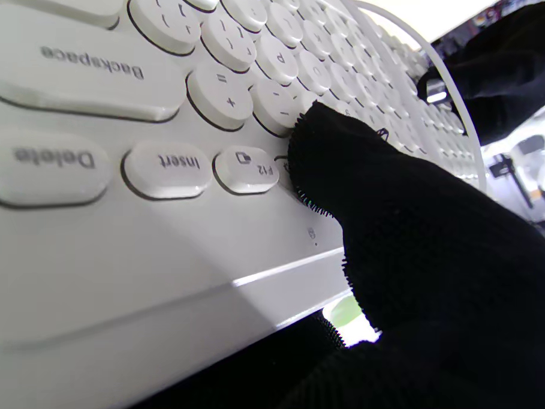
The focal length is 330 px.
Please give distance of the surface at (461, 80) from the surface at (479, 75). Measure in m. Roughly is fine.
Approximately 0.01 m.
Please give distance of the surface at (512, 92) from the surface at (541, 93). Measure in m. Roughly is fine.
Approximately 0.03 m.
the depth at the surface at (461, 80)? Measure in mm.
It's roughly 217 mm from the lens.
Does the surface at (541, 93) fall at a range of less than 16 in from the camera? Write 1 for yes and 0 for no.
1
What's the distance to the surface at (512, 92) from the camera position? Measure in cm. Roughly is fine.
Depth: 22 cm.
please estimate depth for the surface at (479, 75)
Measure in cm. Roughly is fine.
About 21 cm.
